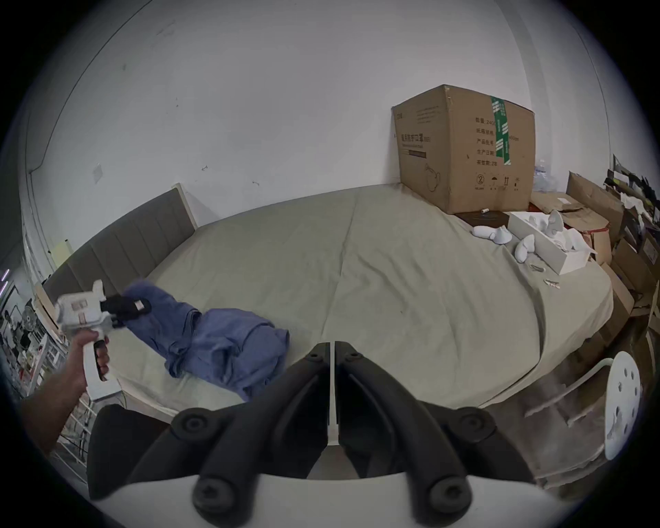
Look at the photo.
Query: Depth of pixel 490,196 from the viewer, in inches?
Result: 23.7 in
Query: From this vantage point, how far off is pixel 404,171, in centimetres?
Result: 103.2 cm
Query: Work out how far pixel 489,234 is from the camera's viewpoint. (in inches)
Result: 18.3 in
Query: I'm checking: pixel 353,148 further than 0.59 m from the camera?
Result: yep
